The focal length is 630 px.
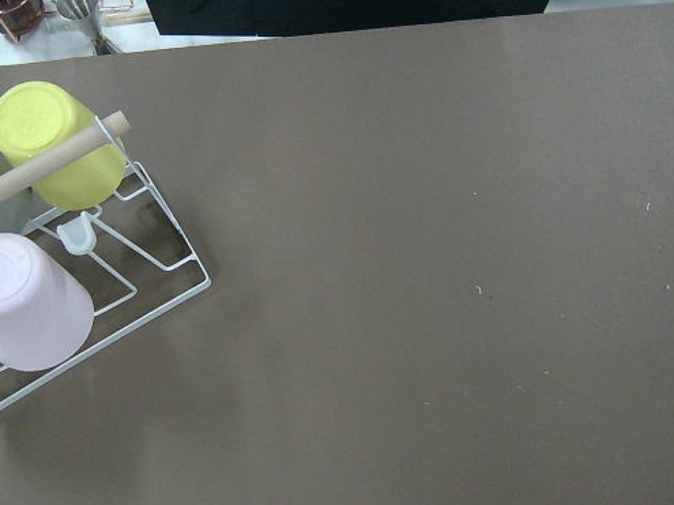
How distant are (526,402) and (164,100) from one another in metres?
0.411

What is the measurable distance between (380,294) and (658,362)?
22.6 cm

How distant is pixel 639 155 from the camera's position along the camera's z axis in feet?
1.872

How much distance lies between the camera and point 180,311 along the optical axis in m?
0.522

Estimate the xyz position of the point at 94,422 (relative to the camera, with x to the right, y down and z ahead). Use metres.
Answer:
(-0.194, 0.136, 0.494)

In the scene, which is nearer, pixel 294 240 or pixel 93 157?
pixel 93 157

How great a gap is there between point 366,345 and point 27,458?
284mm

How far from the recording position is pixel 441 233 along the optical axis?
546 mm

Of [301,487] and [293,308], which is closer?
[301,487]

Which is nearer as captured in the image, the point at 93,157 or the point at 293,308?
the point at 93,157

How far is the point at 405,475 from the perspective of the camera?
0.485 m

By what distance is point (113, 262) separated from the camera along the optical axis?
21.04 inches

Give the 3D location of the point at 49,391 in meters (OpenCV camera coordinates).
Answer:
(-0.233, 0.113, 0.500)

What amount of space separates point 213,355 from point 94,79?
28.8cm

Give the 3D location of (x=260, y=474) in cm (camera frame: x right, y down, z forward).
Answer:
(-5.9, 17.2, 48.4)

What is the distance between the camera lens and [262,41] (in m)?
0.603

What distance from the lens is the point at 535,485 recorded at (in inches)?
19.10

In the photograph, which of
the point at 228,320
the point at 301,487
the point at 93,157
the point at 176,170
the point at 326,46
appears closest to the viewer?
the point at 93,157

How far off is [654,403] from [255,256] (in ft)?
1.116

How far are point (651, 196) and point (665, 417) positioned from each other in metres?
0.186

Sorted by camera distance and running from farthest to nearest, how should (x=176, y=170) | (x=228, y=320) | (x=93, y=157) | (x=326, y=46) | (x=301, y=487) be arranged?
(x=326, y=46) → (x=176, y=170) → (x=228, y=320) → (x=301, y=487) → (x=93, y=157)

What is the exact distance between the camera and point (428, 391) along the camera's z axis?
19.90 inches

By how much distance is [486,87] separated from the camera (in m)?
0.590
